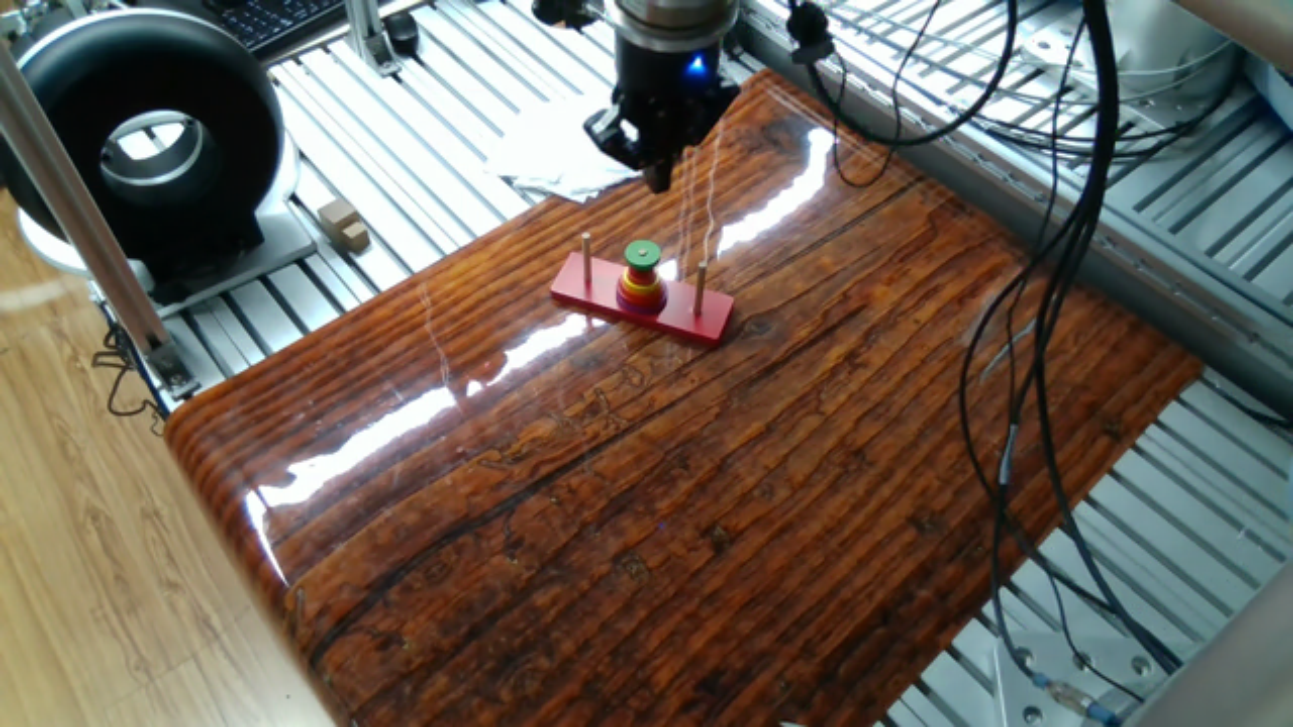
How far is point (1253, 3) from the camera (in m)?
0.350
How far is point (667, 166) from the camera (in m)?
0.744
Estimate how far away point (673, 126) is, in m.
0.706
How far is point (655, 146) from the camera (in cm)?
70.6
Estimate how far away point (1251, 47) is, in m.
0.369
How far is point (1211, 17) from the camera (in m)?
0.373
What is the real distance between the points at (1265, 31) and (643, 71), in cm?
37.1
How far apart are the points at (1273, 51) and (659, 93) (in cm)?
37.2
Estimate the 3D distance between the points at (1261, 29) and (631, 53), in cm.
37.3
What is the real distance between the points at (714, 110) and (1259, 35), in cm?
40.9
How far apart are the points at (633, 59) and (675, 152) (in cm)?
11.6
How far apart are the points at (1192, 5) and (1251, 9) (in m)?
0.028
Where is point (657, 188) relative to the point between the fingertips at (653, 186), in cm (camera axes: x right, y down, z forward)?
0.3, 0.4, -1.3
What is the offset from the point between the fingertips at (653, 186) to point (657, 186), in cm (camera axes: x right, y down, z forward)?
0.3, 0.3, -1.5
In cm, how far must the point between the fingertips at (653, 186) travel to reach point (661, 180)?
1.9
